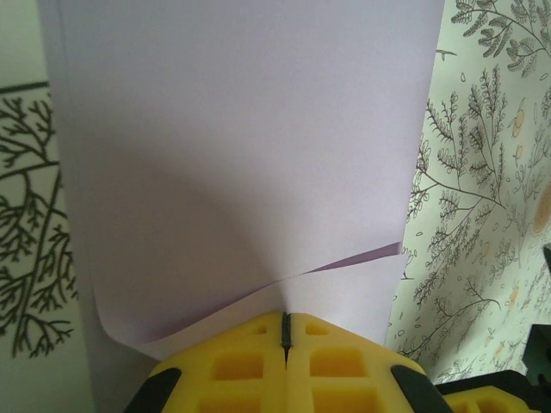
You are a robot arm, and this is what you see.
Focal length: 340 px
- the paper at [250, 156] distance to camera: 7.5 cm
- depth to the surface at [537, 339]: 15.3 cm
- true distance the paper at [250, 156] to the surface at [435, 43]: 7.8 cm
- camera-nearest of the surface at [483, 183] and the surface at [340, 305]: the surface at [340, 305]
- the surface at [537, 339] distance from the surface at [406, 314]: 6.7 cm
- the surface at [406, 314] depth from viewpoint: 14.2 cm
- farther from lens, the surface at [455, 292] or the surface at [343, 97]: the surface at [455, 292]
